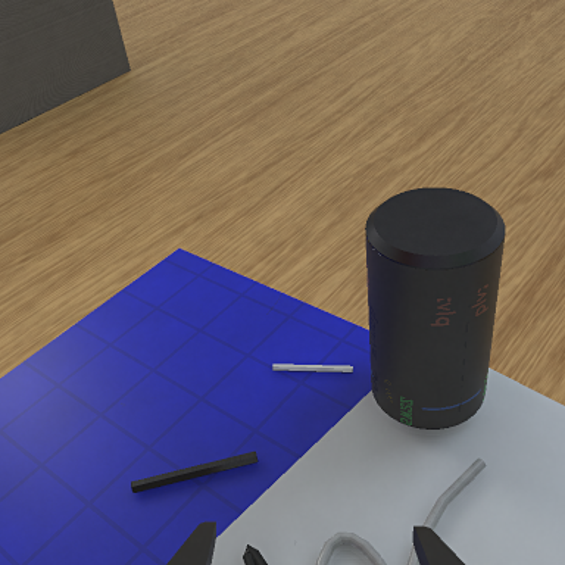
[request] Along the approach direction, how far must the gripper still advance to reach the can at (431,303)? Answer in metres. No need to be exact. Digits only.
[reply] 0.17
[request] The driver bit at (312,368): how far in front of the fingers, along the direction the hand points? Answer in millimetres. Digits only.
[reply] 265
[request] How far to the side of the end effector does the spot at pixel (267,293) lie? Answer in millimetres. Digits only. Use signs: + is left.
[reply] 21
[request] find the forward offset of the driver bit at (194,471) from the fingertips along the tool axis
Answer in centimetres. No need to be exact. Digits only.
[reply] 20
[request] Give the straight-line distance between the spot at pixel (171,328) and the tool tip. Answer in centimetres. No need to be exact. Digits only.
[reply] 33
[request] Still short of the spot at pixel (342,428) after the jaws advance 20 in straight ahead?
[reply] no
